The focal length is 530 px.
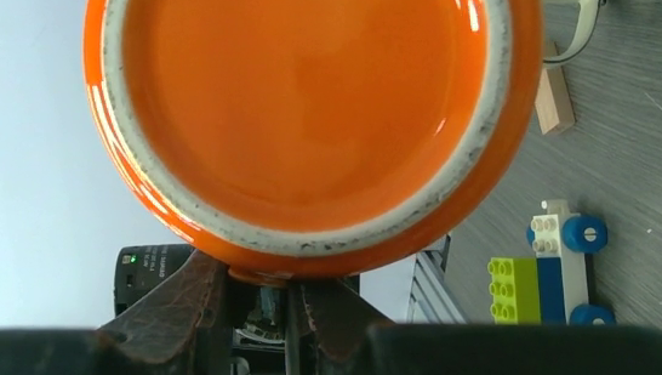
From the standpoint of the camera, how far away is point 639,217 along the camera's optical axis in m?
0.370

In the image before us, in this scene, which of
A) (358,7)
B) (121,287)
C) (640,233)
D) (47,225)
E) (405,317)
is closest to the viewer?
(358,7)

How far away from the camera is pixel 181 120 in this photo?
90mm

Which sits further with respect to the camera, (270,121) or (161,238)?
(161,238)

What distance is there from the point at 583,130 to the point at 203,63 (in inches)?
15.59

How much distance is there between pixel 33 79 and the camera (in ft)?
1.874

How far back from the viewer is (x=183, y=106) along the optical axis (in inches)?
3.55

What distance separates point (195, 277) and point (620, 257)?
368mm

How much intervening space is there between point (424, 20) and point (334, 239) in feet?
0.133

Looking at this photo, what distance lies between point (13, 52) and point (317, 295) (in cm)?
61.0

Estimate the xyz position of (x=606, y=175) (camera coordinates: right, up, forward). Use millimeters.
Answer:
(196, 9, 399)

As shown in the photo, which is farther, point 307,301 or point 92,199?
point 92,199

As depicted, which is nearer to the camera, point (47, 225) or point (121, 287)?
point (121, 287)

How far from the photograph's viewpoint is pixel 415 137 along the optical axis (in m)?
0.095

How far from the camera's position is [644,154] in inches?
14.39

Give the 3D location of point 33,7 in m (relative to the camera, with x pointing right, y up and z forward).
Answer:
(-0.331, 0.200, 0.543)

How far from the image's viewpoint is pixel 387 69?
9.2cm

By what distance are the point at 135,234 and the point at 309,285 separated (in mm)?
619

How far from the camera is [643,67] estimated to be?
1.189ft

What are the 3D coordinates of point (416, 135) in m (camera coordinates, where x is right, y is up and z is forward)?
(0.015, 0.009, 0.095)

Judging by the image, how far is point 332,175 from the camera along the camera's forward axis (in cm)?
9.4

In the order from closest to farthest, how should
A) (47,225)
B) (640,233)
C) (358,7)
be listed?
(358,7), (640,233), (47,225)
